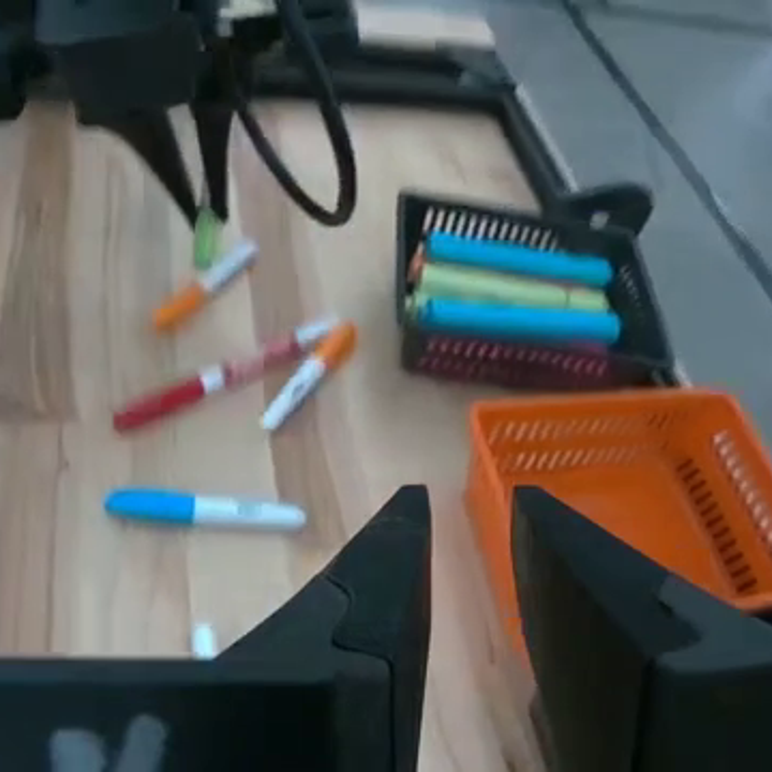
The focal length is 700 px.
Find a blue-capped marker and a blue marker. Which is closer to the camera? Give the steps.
Blue-capped marker: at (151, 505), depth ≈ 30.7 cm
Blue marker: at (565, 266), depth ≈ 43.5 cm
Compare the depths: 30.7 < 43.5
Answer: blue-capped marker
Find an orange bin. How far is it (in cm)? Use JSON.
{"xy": [650, 459], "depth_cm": 38.9}
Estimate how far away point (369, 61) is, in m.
0.580
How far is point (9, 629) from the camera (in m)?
0.275
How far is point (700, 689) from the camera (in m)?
0.051
